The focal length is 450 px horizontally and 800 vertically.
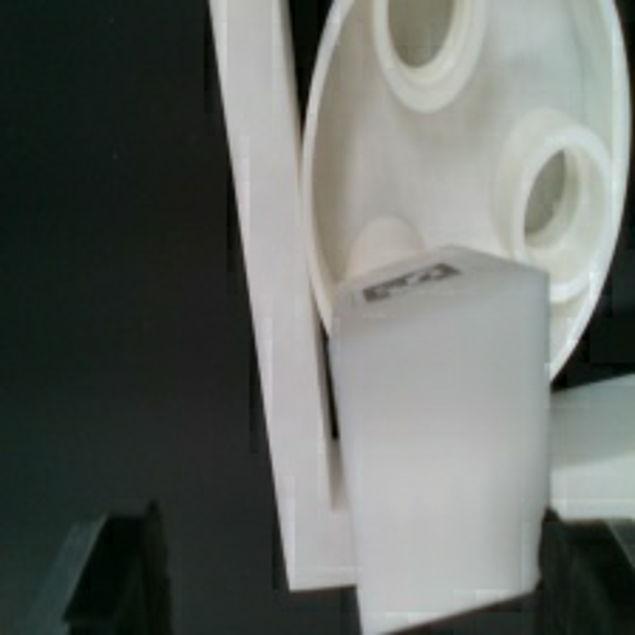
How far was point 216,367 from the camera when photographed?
0.612 feet

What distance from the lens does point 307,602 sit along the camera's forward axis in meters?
0.211

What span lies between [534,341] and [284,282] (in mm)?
88

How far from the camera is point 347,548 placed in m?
0.170

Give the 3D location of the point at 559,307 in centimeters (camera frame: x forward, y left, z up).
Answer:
(16.0, -8.5, 0.1)

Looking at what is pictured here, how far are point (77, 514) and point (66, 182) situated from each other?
8.6cm

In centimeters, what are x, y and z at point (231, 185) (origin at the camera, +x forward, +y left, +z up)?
(17.1, 3.5, 2.7)

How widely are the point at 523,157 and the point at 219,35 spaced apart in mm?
100

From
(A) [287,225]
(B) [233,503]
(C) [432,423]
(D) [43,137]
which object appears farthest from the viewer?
(B) [233,503]

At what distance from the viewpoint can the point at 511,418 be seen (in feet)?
0.251

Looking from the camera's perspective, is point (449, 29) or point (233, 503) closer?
point (449, 29)

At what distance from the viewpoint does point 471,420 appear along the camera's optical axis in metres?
0.077

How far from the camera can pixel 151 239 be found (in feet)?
0.576

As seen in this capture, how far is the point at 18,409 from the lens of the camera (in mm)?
192

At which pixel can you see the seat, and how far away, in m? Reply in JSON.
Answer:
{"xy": [469, 143], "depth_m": 0.163}

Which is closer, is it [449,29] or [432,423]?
[432,423]

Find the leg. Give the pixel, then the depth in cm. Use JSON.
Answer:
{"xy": [440, 398], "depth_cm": 7.6}

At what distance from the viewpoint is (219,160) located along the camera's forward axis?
0.169 meters
